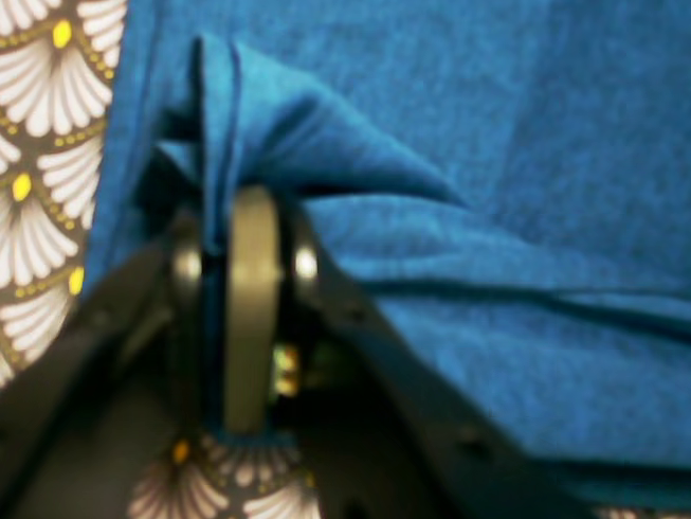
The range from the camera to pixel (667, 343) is 7.6 in.
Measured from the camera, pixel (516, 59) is 7.5 in away.
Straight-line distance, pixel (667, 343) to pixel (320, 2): 5.6 in.
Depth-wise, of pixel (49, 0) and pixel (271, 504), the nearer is pixel (49, 0).
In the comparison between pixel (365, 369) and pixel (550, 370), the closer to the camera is pixel (365, 369).
